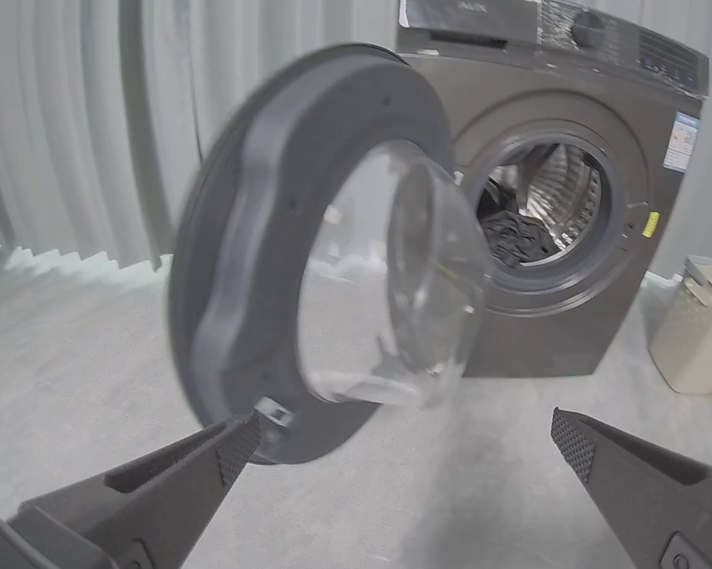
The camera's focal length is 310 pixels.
### What distance is the surface at 273,275 from the camera at (inches)?
Close to 7.8 inches.

### How far away from the viewer does the surface at 350,340 sit (inches)?
The surface at 350,340 sits about 9.8 inches away.

### How far into the scene is the surface at 215,115, counting from the camera (inches)?
37.0 inches or so.

